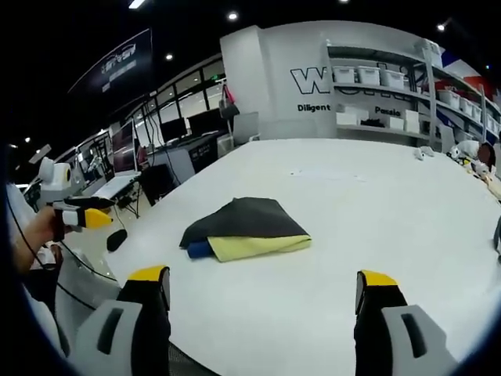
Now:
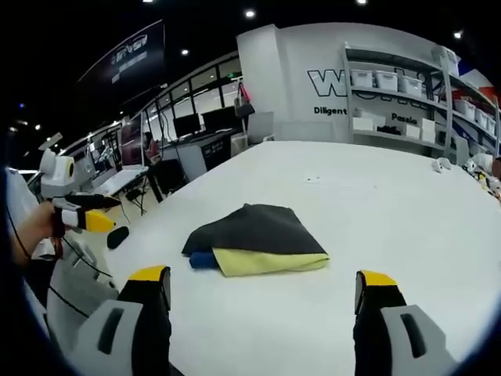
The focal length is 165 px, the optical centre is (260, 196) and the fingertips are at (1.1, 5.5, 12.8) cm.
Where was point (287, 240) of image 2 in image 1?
[273, 226]
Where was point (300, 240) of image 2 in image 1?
[284, 225]
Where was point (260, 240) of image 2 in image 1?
[249, 227]
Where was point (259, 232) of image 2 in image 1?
[248, 220]
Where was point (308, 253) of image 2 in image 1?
[292, 235]
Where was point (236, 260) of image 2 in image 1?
[230, 246]
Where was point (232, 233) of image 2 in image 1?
[224, 224]
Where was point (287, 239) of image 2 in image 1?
[273, 224]
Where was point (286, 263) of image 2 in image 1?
[273, 245]
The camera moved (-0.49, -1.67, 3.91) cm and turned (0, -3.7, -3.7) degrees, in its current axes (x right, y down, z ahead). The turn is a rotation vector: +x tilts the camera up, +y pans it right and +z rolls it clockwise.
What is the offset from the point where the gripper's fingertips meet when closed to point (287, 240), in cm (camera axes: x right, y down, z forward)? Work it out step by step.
Match in image 1: (273, 226)
Lens distortion: too large to triangulate
Depth ≈ 27.4 cm
Right of the camera ≈ 4.7 cm
Down from the camera ≈ 7.6 cm
Offset = (right, down, depth) − fingertips = (4.7, 7.6, 27.4) − (1.1, 5.5, 12.8) = (3.6, 2.1, 14.6) cm
Between the fingers? no
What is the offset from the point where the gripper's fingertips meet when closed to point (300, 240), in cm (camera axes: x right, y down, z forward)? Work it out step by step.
Match in image 1: (284, 225)
Lens distortion: too large to triangulate
Depth ≈ 27.4 cm
Right of the camera ≈ 7.0 cm
Down from the camera ≈ 7.7 cm
Offset = (right, down, depth) − fingertips = (7.0, 7.7, 27.4) − (1.1, 5.5, 12.8) = (5.9, 2.2, 14.6) cm
Between the fingers? no
